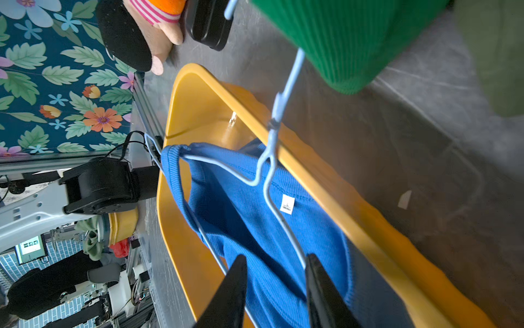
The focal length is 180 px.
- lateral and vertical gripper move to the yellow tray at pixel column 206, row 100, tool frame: left: 7.7 cm and up: 5.0 cm
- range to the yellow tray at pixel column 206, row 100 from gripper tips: 18.2 cm
